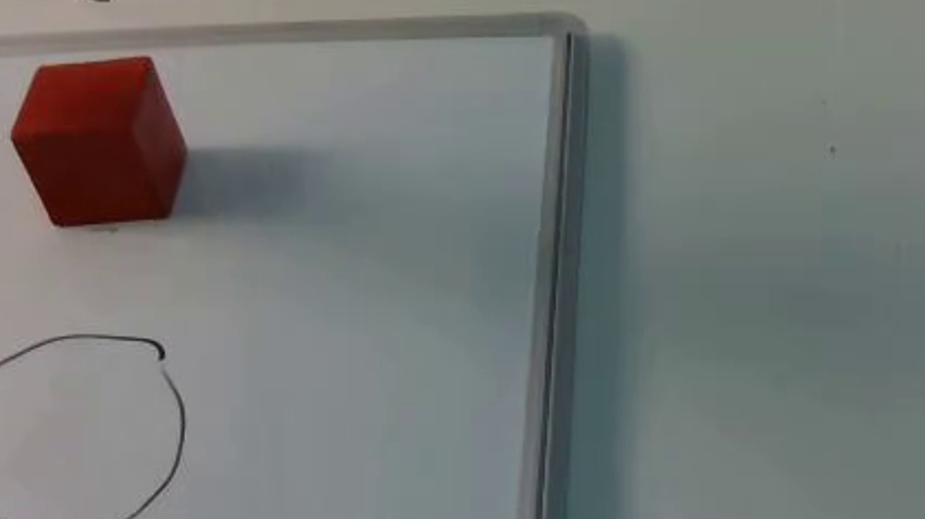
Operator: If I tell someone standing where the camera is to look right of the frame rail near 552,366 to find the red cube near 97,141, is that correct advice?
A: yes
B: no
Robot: B
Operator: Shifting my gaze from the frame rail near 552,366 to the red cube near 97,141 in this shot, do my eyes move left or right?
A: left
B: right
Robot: A
